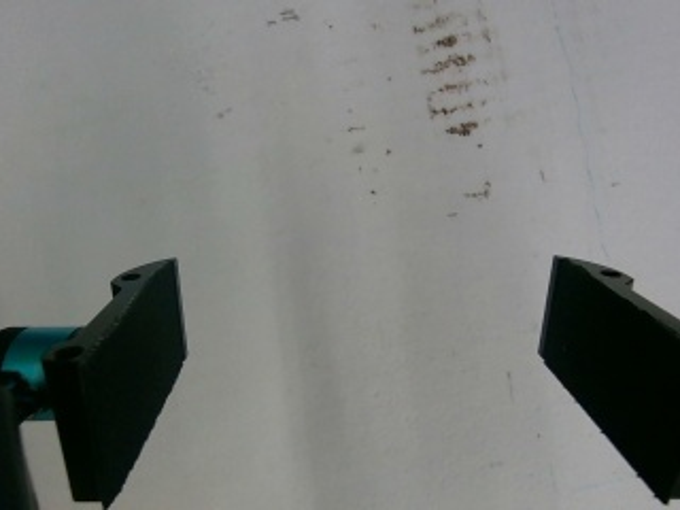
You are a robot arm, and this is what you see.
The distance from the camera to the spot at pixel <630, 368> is 8.3cm.
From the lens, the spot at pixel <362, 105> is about 23.2cm away.
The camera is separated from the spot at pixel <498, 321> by 23.7cm.
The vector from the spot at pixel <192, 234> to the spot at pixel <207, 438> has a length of 9.9cm.
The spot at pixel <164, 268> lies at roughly 9.8cm from the camera.
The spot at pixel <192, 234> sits 22.1cm from the camera.
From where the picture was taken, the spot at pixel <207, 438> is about 21.9cm away.
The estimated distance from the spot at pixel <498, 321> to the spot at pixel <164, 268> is 18.5cm.
